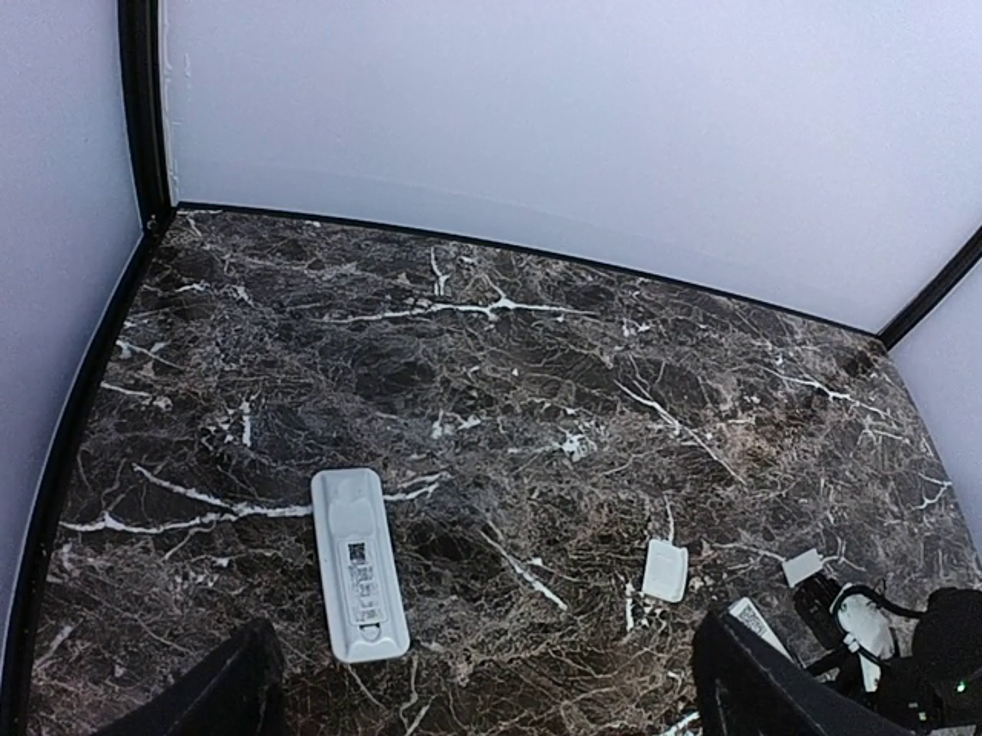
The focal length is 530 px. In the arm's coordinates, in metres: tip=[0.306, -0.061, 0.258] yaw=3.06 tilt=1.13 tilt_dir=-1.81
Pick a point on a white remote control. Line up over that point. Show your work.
White remote control: at (362, 598)
Spot straight below the gripper: (370, 701)
Error right in the image ≈ -0.010 m
Error up in the image ≈ 0.063 m
Image right, in the arm's axes = (cos(yaw), sin(yaw)) = (cos(3.06), sin(3.06)) = (-0.997, 0.082)
Image up, in the arm's axes = (-sin(yaw), cos(yaw)) = (-0.082, -0.997)
Move = error right · image right + error up · image up = -0.010 · (-0.997, 0.082) + 0.063 · (-0.082, -0.997) = (0.005, -0.064) m
Target = tip + move = (0.306, -0.061) + (0.005, -0.064) = (0.311, -0.125) m
Distance to move = √(0.005² + (-0.064)²) = 0.064 m
Already lined up (within 0.02 m)? 0.064 ≥ 0.02, so no
